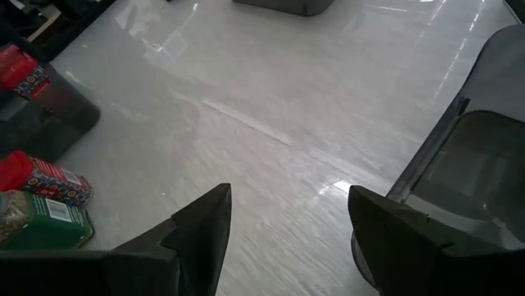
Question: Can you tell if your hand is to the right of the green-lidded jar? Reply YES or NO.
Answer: YES

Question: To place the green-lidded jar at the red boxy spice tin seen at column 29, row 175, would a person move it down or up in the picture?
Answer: Up

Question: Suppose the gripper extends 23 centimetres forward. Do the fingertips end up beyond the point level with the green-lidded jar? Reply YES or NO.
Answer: YES

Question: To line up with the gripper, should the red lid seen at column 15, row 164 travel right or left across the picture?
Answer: Right

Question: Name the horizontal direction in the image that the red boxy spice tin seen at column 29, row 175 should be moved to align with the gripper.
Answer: Right

